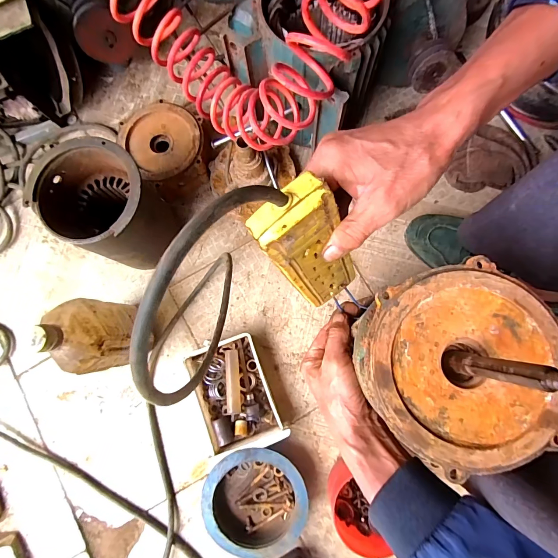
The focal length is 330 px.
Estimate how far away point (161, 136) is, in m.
0.548
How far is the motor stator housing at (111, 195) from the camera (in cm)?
47.7
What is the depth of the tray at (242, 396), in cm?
51.6
